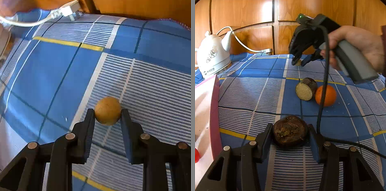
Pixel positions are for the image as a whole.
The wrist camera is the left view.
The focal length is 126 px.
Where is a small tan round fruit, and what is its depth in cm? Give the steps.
Pixel: (108, 110)
Edge pixels: (108, 96), (108, 125)
Size in the image = 125 - 96 = 29 px
Actual size ≈ 2.7 cm
Distance = focal length · actual size / size in the image = 126 · 2.7 / 29 = 11.7 cm
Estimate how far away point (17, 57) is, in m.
0.212
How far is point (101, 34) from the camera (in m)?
0.175
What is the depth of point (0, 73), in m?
0.207
